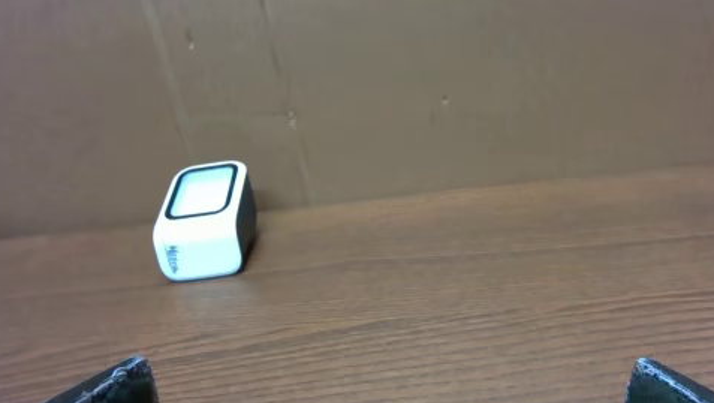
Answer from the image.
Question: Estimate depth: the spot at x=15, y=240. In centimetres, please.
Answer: Approximately 73.0 centimeters.

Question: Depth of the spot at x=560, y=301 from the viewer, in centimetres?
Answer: 39.0 centimeters, roughly.

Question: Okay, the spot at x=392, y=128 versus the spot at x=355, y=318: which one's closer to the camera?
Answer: The spot at x=355, y=318, it seems.

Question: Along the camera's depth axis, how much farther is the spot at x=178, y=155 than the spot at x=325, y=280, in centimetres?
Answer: The spot at x=178, y=155 is farther by 18.2 centimeters.

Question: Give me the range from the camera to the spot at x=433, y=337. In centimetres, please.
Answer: The camera is 38.0 centimeters from the spot at x=433, y=337.

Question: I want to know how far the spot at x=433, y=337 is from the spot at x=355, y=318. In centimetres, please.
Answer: Around 7.4 centimeters, point to point.

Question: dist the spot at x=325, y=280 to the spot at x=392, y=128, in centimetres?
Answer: Estimated: 22.6 centimeters.

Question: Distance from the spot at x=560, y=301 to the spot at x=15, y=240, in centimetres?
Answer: The distance is about 74.4 centimeters.

